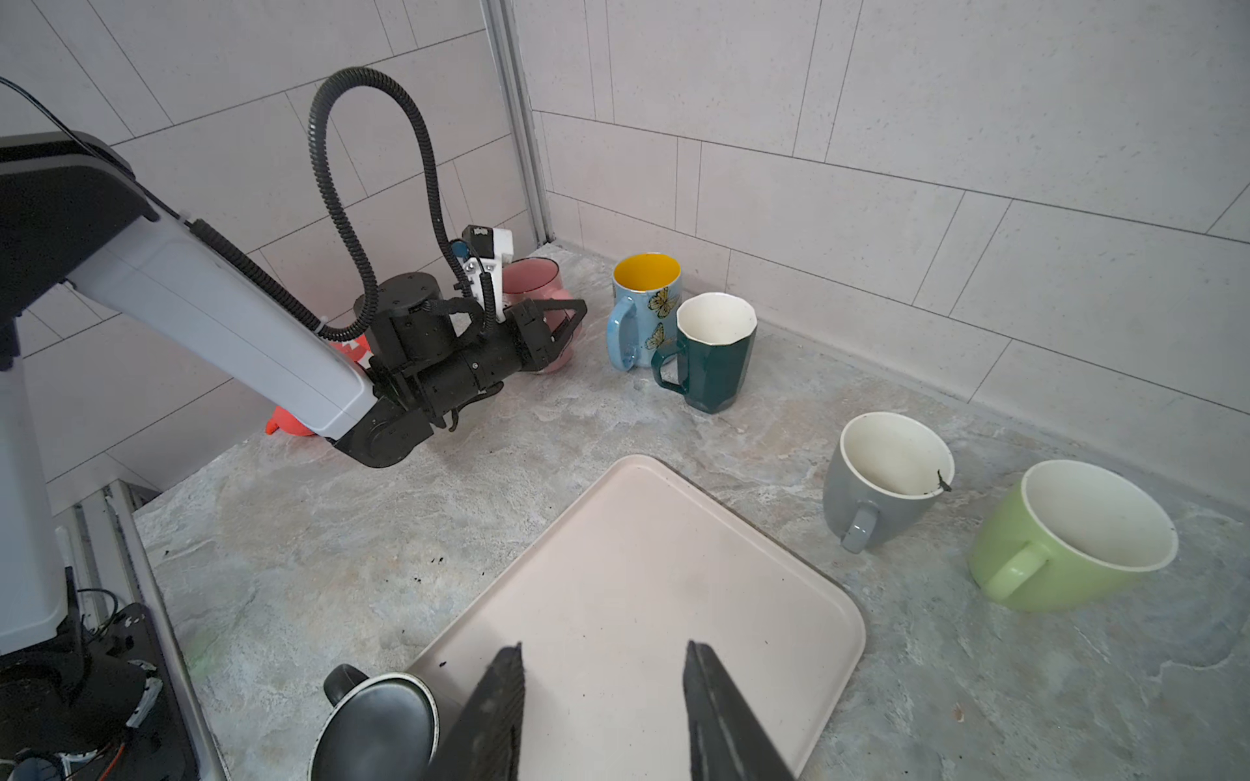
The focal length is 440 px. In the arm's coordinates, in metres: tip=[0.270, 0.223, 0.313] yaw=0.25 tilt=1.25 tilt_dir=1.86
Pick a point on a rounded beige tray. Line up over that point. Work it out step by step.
Rounded beige tray: at (648, 571)
Going straight down, the gripper lands: below the picture
Gap right in the picture ≈ 0.016 m
Gap up in the picture ≈ 0.165 m
Picture right, in the arm's axes = (cos(yaw), sin(yaw)) = (cos(0.25), sin(0.25)) = (0.969, 0.247)
Picture up, in the arm's axes = (-sin(yaw), cos(yaw)) = (-0.247, 0.969)
Move = gap right * picture right + gap up * picture up = 0.016 * (0.969, 0.247) + 0.165 * (-0.247, 0.969) = (-0.025, 0.164) m
Goal = tip + move = (0.270, 0.223) + (-0.025, 0.164) = (0.245, 0.387) m
Distance to move = sqrt((-0.025)^2 + 0.164^2) = 0.166 m
Lined up to begin with (within 0.02 m)? 0.166 >= 0.02, so no
